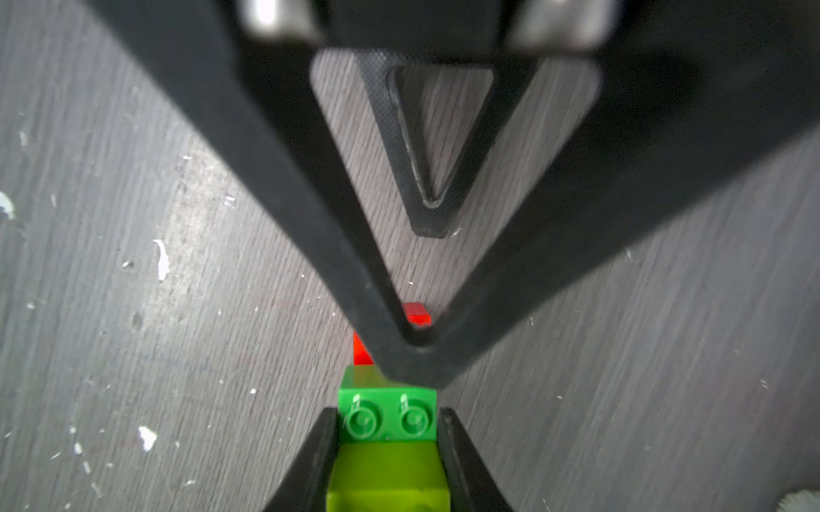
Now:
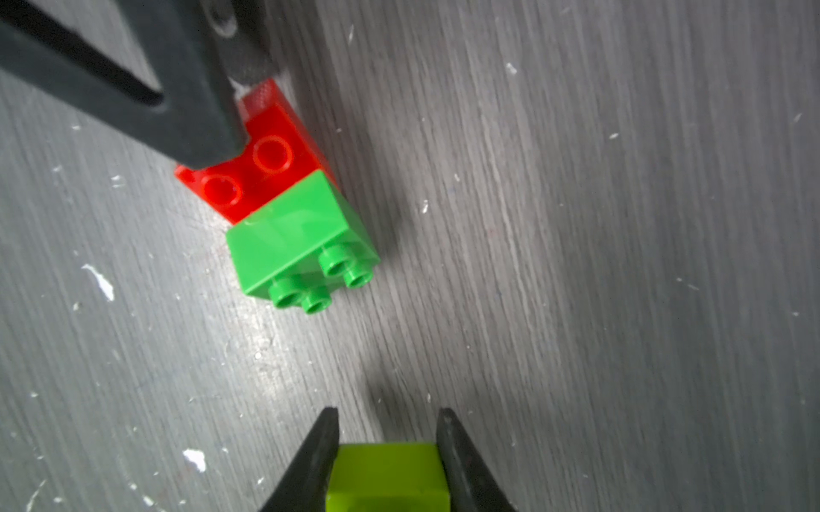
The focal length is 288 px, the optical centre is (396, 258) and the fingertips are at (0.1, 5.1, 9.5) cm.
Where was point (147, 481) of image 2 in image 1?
[89, 432]
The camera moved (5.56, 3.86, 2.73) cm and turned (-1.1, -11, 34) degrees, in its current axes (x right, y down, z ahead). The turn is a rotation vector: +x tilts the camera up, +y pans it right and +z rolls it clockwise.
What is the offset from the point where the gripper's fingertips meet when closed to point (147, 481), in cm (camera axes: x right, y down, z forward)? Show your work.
Same point in image 1: (89, 432)
Lens distortion: small
Without the rotation = (89, 432) rotated by (1.1, 11, -34) degrees = (308, 511)
Shift in x = 308 − 147 = 161 px
Pixels from centre = 308 − 396 = -88 px
Depth = (focal length × move right − pixels from centre × move ahead) / shift = (288 × 5.56 − (-88) × 2.73) / 161 = (1601.28 − (-240.24)) / 161 = 1841.52 / 161 = 11.4 cm
Right of the camera ≈ -9.9 cm
Down from the camera ≈ 8.3 cm
Offset = (right, down, depth) − fingertips = (-9.9, 8.3, 11.4) − (0.1, 5.1, 9.5) = (-10.0, 3.2, 1.9) cm
Would closing now pinch that exact spot? no
